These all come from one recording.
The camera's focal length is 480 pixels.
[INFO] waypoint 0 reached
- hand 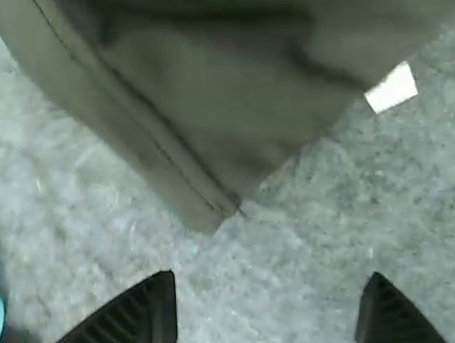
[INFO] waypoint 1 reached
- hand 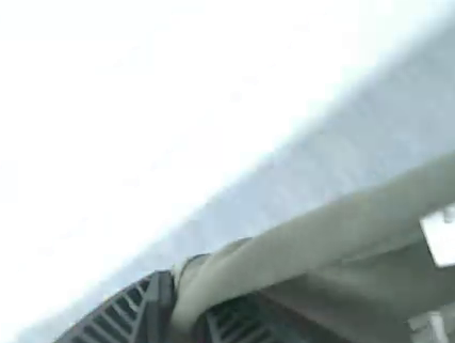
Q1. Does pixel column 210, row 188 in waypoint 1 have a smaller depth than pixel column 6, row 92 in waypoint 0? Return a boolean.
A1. False

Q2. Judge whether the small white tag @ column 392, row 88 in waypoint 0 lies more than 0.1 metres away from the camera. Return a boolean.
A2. True

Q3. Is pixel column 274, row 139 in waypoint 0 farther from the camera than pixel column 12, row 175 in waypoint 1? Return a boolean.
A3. False

